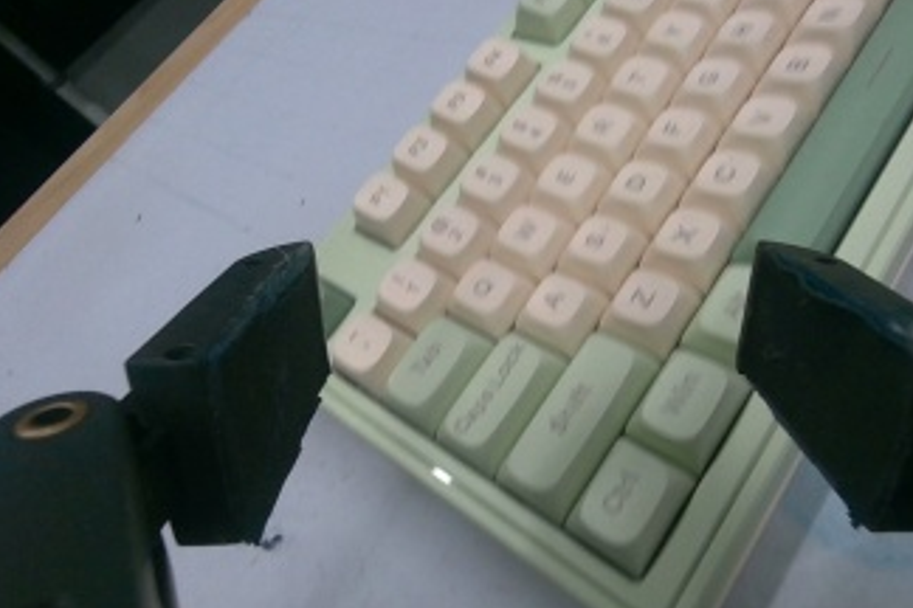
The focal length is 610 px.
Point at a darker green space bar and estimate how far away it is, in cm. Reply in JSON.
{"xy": [810, 206], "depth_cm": 13.5}
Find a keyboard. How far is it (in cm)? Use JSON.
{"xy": [677, 122], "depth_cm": 15.8}
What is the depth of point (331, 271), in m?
0.181
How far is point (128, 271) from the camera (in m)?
0.279
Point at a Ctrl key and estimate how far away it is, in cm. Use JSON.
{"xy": [635, 494], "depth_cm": 11.8}
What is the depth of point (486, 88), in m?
0.188
